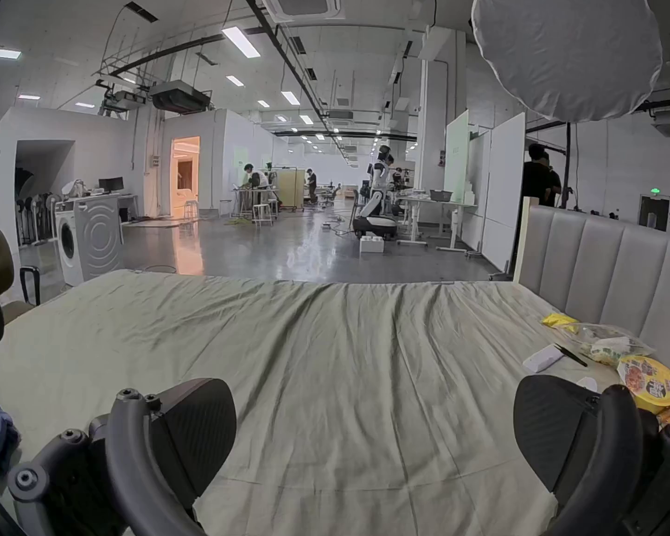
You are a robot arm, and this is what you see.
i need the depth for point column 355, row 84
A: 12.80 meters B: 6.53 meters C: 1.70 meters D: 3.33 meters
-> B
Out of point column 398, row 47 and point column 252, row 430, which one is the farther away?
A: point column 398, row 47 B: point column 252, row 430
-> A
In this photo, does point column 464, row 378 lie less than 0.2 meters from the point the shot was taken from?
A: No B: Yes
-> A
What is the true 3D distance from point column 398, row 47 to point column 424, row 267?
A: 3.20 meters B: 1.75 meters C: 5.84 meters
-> C
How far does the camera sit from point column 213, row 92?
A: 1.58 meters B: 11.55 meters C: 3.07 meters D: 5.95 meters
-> D
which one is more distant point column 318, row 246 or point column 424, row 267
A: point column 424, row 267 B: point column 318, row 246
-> B
